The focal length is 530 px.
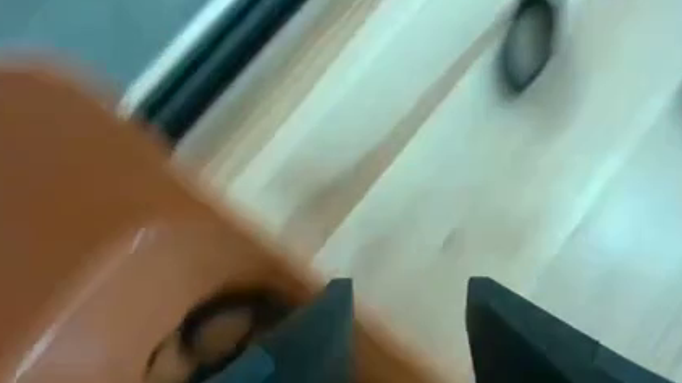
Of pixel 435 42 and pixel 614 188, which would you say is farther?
pixel 435 42

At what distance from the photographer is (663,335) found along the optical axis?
21.8 cm

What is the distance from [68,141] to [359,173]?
0.13 metres

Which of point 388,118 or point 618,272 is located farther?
point 388,118

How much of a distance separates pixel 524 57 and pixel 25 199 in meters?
0.23

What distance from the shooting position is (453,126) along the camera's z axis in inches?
10.20

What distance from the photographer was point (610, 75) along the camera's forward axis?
10.07 inches

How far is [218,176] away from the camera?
26.8 cm

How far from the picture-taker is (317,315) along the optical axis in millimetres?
85

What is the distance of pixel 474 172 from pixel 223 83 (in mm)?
136

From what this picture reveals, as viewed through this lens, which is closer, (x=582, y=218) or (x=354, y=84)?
(x=582, y=218)

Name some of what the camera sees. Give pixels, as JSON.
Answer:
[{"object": "black band", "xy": [218, 332]}]

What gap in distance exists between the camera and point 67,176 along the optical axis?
0.20 metres

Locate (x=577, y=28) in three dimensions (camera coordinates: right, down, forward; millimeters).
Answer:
(122, -84, 265)

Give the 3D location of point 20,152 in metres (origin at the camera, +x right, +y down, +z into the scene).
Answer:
(-0.108, -0.013, 0.182)

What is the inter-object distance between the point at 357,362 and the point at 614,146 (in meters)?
0.16

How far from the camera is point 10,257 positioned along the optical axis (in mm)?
216

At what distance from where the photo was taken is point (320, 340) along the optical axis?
0.07 metres
